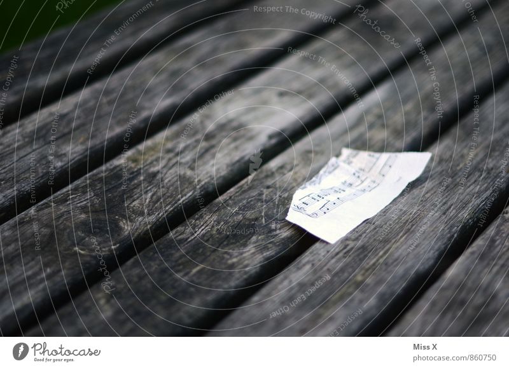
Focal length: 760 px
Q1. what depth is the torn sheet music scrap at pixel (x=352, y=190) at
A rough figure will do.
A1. The z-distance from the camera to the torn sheet music scrap at pixel (x=352, y=190) is 38 cm.

